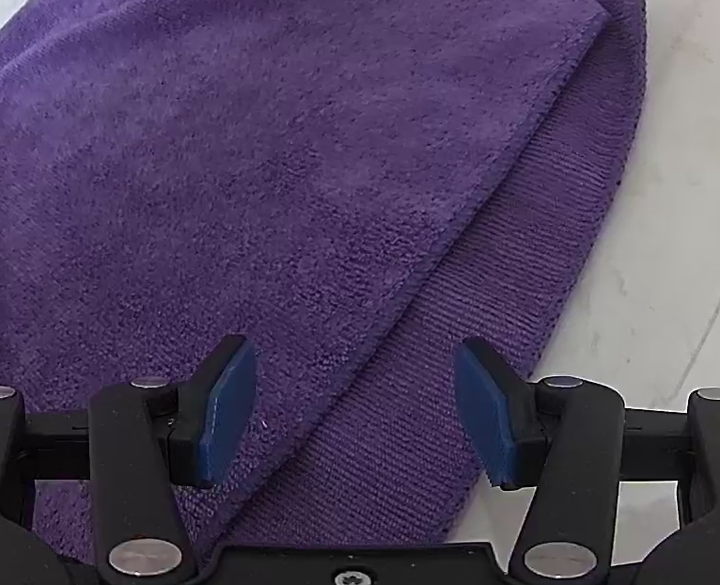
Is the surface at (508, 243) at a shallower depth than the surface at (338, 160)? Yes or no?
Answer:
yes
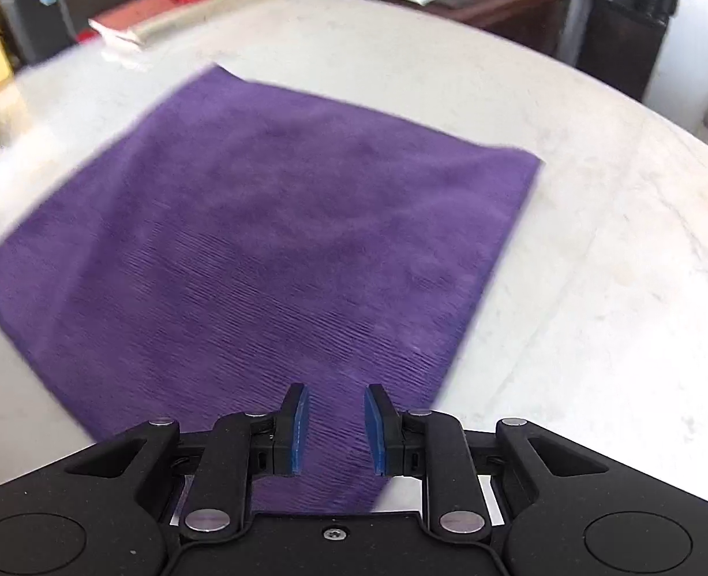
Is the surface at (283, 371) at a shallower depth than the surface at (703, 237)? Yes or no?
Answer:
yes
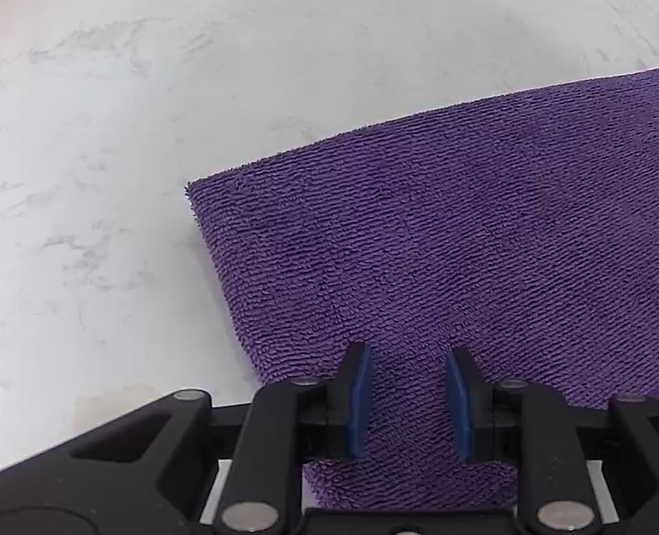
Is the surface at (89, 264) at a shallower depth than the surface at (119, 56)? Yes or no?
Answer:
yes
